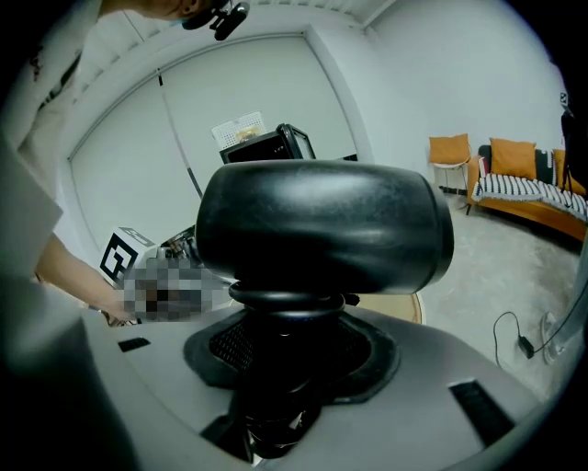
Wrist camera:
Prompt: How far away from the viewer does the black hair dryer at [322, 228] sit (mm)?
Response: approximately 62mm

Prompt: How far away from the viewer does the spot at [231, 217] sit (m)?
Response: approximately 0.067m

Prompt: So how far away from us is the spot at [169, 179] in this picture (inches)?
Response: approximately 40.6in

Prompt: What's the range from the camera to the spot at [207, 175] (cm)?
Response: approximately 112.8cm

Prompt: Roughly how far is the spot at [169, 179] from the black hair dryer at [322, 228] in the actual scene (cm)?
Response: approximately 159.5cm

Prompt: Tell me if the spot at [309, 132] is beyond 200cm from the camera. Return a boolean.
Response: false

